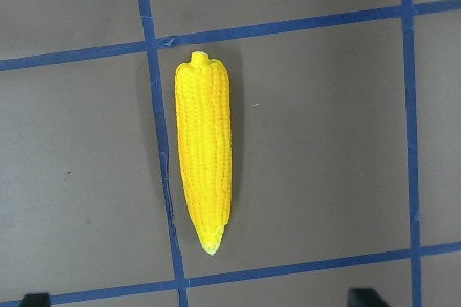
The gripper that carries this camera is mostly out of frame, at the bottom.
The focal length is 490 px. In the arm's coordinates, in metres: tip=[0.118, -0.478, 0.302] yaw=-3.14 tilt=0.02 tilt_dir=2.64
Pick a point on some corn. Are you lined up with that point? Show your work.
Corn: pixel (201, 79)
Going straight down, the gripper lands at: (169, 150)
Offset right in the picture ≈ 0.027 m
Offset up in the picture ≈ 0.069 m
Picture right, in the arm's axes = (cos(yaw), sin(yaw)) = (cos(-3.14), sin(-3.14)) = (-1.000, -0.002)
Picture up, in the arm's axes = (-sin(yaw), cos(yaw)) = (0.002, -1.000)
Move = offset right · picture right + offset up · picture up = 0.027 · (-1.000, -0.002) + 0.069 · (0.002, -1.000) = (-0.027, -0.069) m
Target = tip + move = (0.118, -0.478) + (-0.027, -0.069) = (0.091, -0.547) m
Length of the move = √((-0.027)² + (-0.069)²) = 0.074 m
Lined up (within 0.02 m)? 0.074 ≥ 0.02, so no
